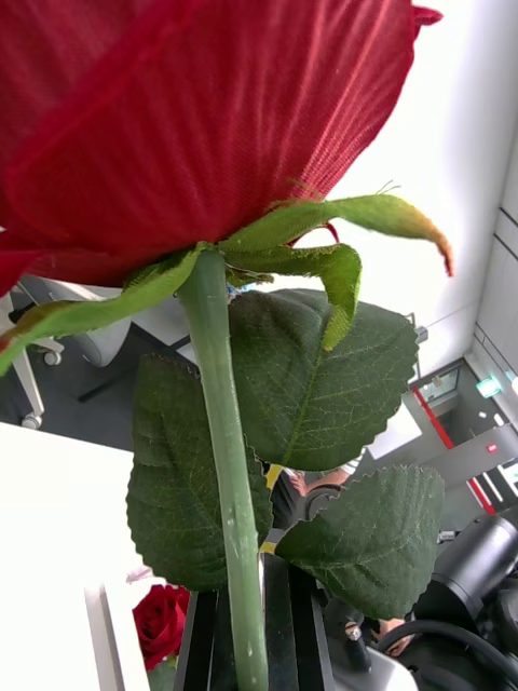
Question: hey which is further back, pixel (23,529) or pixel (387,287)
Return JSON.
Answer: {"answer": "pixel (387,287)"}

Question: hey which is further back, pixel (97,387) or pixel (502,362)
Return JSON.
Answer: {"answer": "pixel (502,362)"}

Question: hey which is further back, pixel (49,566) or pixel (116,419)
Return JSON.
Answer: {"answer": "pixel (116,419)"}

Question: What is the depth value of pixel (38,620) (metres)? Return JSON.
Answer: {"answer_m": 0.42}

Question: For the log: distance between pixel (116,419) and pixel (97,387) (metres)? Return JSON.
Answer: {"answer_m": 0.19}

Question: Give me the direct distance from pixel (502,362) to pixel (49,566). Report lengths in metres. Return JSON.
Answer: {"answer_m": 5.52}

